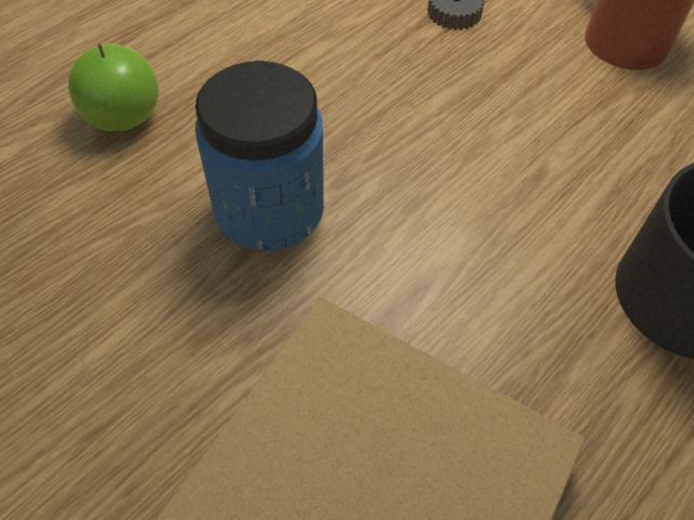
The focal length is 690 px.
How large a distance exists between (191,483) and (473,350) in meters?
0.179

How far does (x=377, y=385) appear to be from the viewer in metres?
0.368

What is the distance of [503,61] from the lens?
1.838 ft

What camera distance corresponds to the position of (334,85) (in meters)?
0.541

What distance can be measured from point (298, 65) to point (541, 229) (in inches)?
9.15

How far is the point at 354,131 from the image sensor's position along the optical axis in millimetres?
514

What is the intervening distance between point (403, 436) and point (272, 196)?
0.503 feet

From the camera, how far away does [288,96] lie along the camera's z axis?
0.389 meters

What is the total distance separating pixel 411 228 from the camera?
0.465 m

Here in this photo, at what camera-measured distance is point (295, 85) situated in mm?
394

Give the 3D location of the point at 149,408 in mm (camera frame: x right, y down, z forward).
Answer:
(-111, 84, 391)

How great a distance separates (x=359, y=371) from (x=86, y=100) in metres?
0.266

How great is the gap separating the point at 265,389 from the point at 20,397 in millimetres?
145

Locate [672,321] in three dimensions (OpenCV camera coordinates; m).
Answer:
(0.186, 0.035, 0.397)

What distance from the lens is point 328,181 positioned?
486 mm

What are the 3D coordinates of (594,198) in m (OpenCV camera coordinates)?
(0.172, -0.042, 0.482)

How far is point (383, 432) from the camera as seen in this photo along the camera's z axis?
13.92 inches
